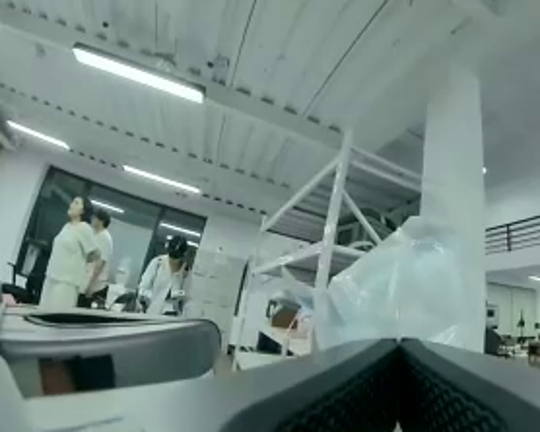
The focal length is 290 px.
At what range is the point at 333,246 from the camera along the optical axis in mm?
1190

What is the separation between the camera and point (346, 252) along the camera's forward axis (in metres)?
1.21

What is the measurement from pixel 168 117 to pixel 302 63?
2110 millimetres

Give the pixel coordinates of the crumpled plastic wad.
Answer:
(399, 279)

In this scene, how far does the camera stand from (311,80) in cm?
228.5

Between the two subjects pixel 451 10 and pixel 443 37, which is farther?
pixel 443 37

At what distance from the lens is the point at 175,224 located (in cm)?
595.1

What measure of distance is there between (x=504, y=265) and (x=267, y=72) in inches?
255.41

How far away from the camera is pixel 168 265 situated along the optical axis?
8.927 feet

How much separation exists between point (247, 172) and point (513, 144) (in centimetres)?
592.4

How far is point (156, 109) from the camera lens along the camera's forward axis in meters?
3.58

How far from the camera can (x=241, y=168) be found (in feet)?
14.71

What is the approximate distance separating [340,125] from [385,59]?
98.2 centimetres

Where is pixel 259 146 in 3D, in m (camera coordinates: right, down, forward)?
(-0.152, -0.833, 3.717)

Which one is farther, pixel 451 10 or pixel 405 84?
pixel 405 84

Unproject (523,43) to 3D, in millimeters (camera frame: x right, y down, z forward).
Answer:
(1216, -932, 976)

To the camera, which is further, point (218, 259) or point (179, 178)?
point (218, 259)

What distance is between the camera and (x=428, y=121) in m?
1.39
